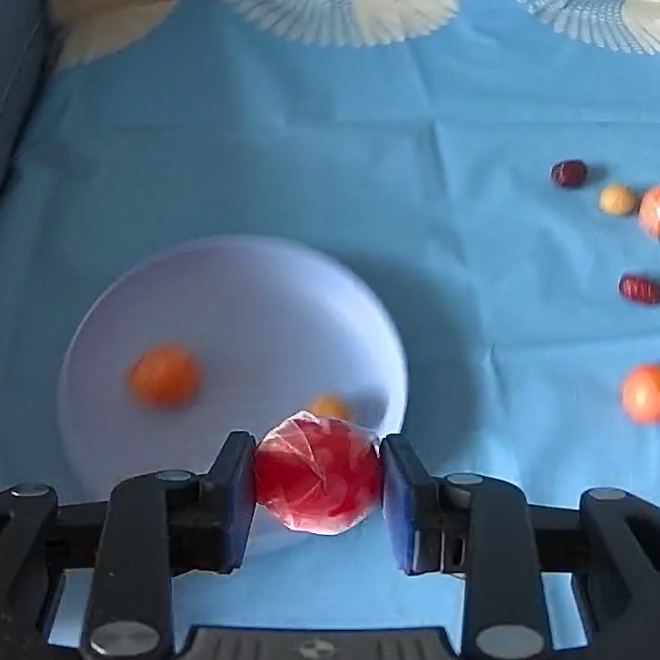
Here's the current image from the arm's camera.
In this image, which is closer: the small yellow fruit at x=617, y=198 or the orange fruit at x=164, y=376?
The orange fruit
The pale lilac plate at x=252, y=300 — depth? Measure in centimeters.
About 41.0 centimeters
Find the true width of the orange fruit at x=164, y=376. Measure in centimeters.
About 4.2 centimeters
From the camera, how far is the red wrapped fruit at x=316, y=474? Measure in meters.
About 0.131 meters
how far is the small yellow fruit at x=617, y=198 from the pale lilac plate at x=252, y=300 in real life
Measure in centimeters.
About 28.5 centimeters
